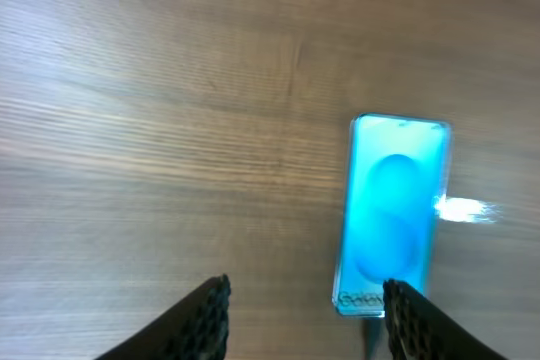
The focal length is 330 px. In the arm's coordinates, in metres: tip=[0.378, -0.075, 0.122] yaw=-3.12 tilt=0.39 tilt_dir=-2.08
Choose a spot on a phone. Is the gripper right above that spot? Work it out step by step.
Phone: at (398, 156)
Going straight down, the gripper lands at: (271, 208)
Gap right in the image ≈ 0.087 m
Gap up in the image ≈ 0.035 m
Image right, in the arm's axes = (cos(yaw), sin(yaw)) = (cos(-3.12), sin(-3.12)) = (-1.000, -0.022)
Image up, in the arm's axes = (-sin(yaw), cos(yaw)) = (0.022, -1.000)
Move = gap right * image right + gap up * image up = 0.087 * (-1.000, -0.022) + 0.035 * (0.022, -1.000) = (-0.086, -0.037) m
Goal = tip + move = (0.378, -0.075) + (-0.086, -0.037) = (0.292, -0.112) m
Distance to move = sqrt((-0.086)^2 + (-0.037)^2) = 0.094 m
Lined up (within 0.02 m)? 0.094 >= 0.02, so no
